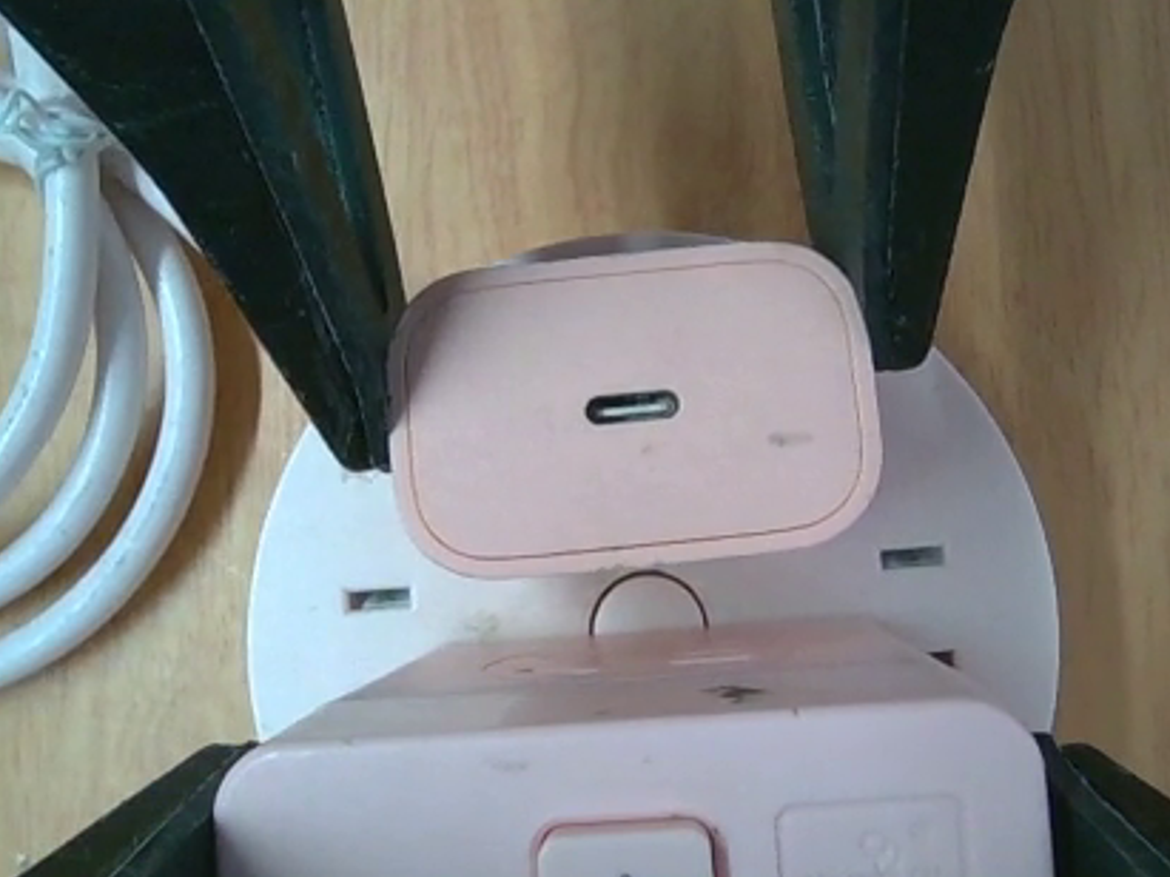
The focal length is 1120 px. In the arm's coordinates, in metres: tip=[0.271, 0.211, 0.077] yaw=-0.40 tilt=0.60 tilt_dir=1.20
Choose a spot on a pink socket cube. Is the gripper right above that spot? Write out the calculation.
Pink socket cube: at (676, 875)
Where the gripper would land: (645, 807)
Error right in the image ≈ 0.002 m
Error up in the image ≈ 0.000 m
Image right, in the arm's axes = (cos(yaw), sin(yaw)) = (cos(-0.40), sin(-0.40)) = (0.921, -0.389)
Image up, in the arm's axes = (-sin(yaw), cos(yaw)) = (0.389, 0.921)
Move = error right × image right + error up × image up = 0.002 × (0.921, -0.389) + 0.000 × (0.389, 0.921) = (0.002, -0.001) m
Target = tip + move = (0.271, 0.211) + (0.002, -0.001) = (0.273, 0.210) m
Distance to move = √(0.002² + (-0.001)²) = 0.002 m
Lined up (within 0.02 m)? 0.002 < 0.02, so yes
